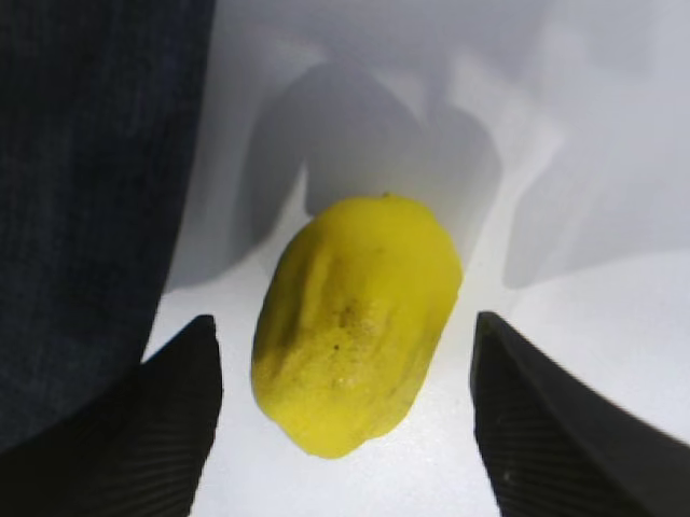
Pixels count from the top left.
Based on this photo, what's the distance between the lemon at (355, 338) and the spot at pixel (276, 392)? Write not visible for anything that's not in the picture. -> 1 in
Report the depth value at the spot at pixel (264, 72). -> Somewhere near 6 in.
